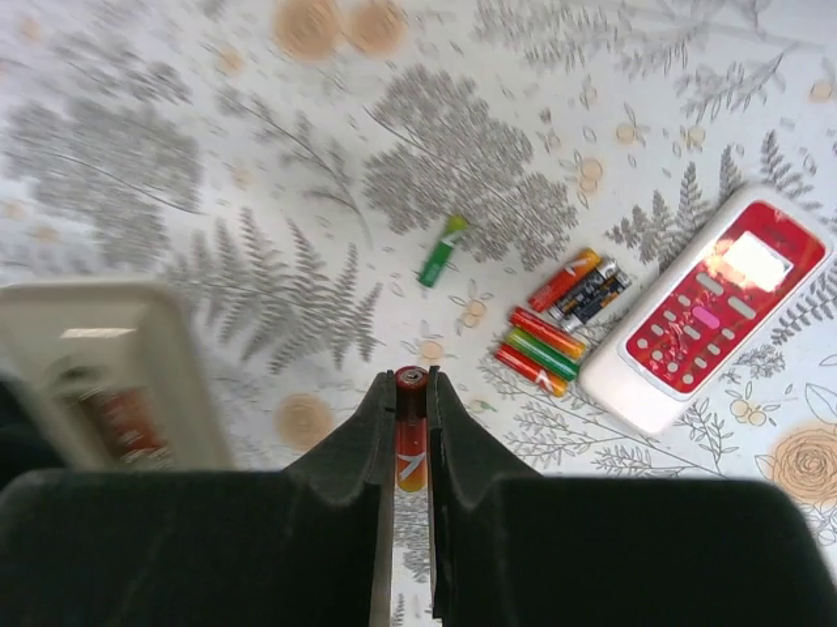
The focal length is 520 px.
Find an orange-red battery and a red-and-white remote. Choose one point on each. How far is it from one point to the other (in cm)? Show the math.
Orange-red battery: pixel (585, 260), depth ≈ 26.7 cm
Red-and-white remote: pixel (760, 248), depth ≈ 24.3 cm
Difference across the image ≈ 7.6 cm
Depth difference = 26.7 - 24.3 = 2.4 cm
Straight-line distance = √(difference across the image² + depth difference²) = √(7.6² + 2.4²) = 8.0 cm
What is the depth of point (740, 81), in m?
0.25
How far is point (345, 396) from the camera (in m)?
0.32
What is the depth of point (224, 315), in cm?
33.0
